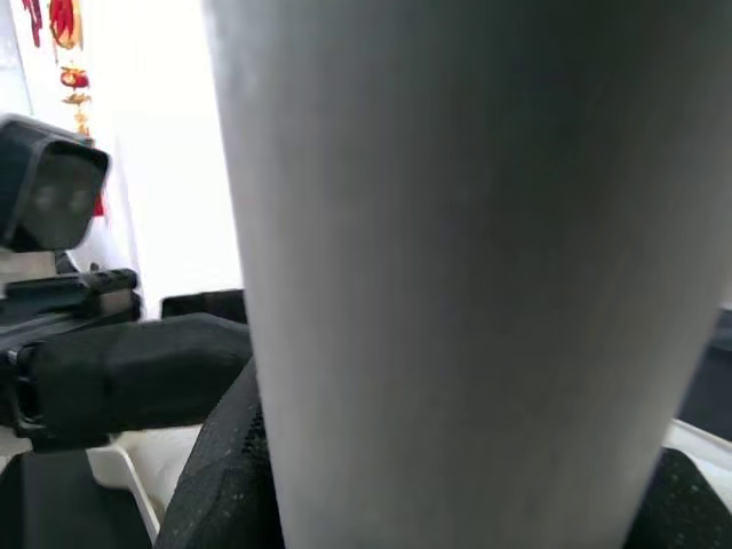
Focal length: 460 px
For this image, is the surface at [496, 228] less than 30 millimeters away from the camera?
(1) Yes
(2) No
Answer:
2
Relative to the camera, is the surface at [73, 170] farther off than the surface at [566, 205]?
(1) No
(2) Yes
Answer:
2
How far is the surface at [196, 447] from me, looking through this camera?
(1) 64 millimeters
(2) 39 millimeters
Answer:
1
